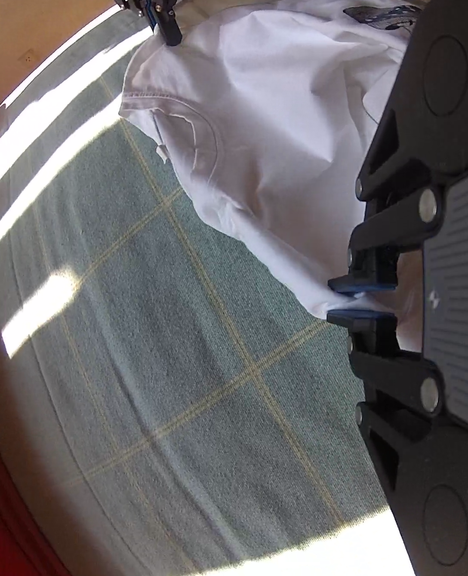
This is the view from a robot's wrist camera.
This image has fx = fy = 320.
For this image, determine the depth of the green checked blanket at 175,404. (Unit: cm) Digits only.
23.6
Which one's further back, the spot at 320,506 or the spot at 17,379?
spot at 17,379
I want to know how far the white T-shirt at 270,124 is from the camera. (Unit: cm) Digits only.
20.9
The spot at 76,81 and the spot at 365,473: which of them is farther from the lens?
spot at 76,81
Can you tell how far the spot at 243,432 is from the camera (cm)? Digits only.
21.7
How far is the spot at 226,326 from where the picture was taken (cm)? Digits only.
23.3
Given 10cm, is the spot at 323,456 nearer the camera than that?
No
